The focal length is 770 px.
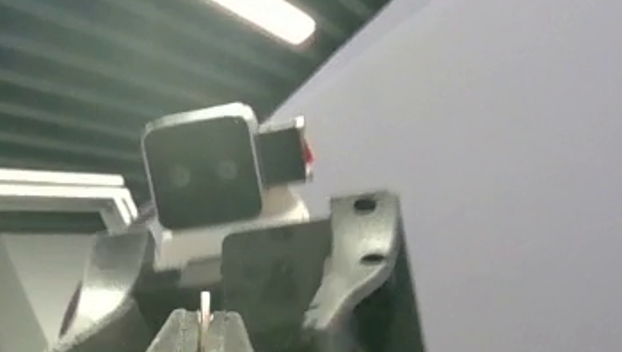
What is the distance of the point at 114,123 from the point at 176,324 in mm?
3690

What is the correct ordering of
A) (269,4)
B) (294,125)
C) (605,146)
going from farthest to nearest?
(269,4) > (605,146) > (294,125)

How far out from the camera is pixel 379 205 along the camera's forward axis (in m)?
0.251

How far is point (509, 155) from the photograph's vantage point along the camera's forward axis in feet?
2.468

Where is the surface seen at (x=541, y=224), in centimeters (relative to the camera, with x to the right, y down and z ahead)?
(21.1, 4.6, 73.4)

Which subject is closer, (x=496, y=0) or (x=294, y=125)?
(x=294, y=125)

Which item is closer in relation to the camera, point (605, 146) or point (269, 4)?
point (605, 146)

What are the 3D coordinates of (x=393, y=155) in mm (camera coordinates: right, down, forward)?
(82, -20, 805)

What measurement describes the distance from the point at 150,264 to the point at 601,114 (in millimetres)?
574

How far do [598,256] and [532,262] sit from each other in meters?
0.057

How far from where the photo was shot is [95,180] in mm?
890

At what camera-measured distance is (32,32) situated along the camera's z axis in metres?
2.976

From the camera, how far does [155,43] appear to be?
11.163ft

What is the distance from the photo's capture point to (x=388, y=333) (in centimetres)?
22.0

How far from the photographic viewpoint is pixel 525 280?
28.93 inches

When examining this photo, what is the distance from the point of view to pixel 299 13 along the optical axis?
3.608 m

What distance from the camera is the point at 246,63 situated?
12.642 ft

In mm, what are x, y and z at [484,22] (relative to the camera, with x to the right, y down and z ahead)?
(165, -147, 774)

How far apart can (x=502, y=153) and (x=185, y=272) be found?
1.796 ft

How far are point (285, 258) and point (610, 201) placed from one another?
532mm

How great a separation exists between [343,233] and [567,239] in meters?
0.536

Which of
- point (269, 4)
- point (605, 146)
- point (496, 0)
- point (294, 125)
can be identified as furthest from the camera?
point (269, 4)
